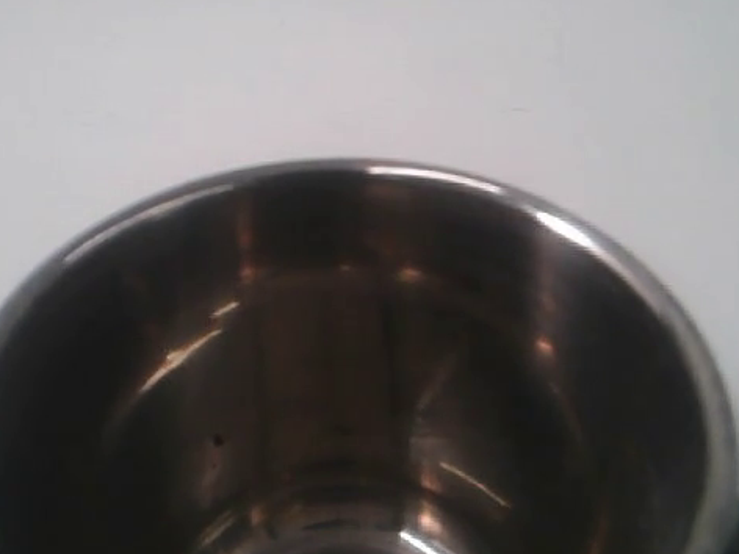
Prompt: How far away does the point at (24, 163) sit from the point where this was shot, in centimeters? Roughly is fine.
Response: About 23 cm

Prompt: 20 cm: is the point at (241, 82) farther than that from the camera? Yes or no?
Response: Yes

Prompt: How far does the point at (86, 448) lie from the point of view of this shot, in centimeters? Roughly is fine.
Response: About 10 cm

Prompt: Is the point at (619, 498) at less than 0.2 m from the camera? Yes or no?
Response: Yes

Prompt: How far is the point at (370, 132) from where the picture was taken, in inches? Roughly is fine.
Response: About 9 in

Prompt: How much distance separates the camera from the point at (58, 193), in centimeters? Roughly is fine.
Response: About 22 cm

